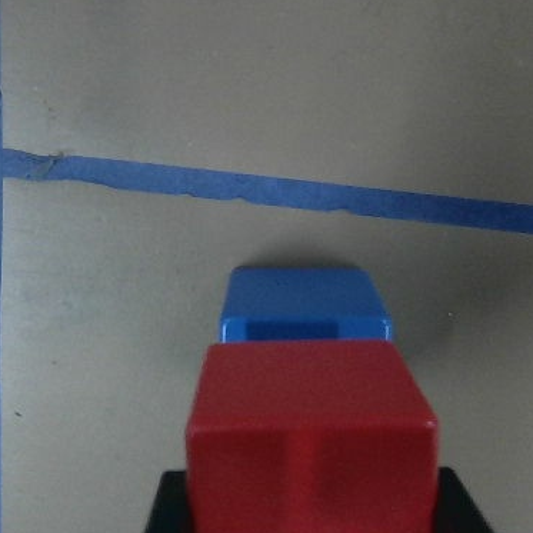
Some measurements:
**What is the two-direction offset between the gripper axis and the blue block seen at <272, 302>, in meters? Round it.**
Move 0.01 m to the left and 0.04 m up.

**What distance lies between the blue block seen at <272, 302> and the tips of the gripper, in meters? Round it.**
Something like 0.06 m.

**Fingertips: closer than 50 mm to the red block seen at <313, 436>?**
Yes

